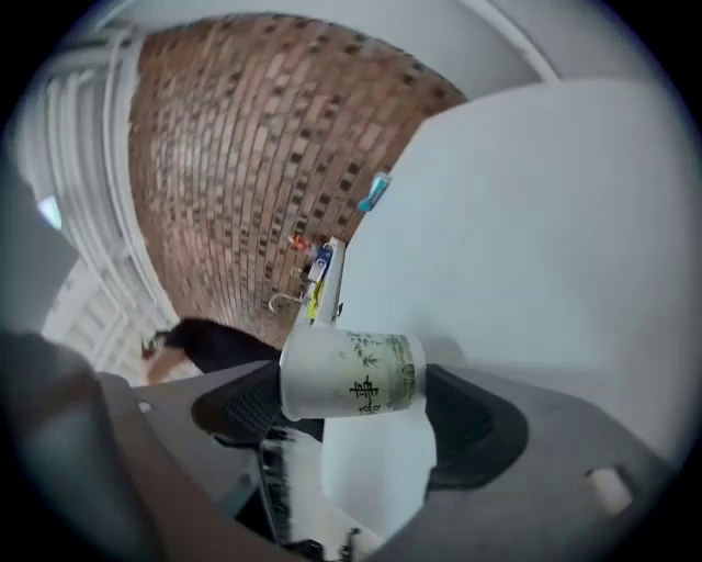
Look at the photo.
The spot at 306,224 is more remote from the camera than the spot at 370,189 by 13 cm.
From the lens, the spot at 326,325 is about 49 cm away.
The photo places the spot at 407,323 at a depth of 19 cm.
Between the spot at 256,298 and the spot at 364,417, the lens is nearest to the spot at 364,417.
Between the spot at 306,224 and the spot at 408,238, the distance is 66 cm.
Looking through the camera, the spot at 408,238 is about 26 cm away.
The vector from the spot at 364,417 to the spot at 256,298 has a length of 129 cm.
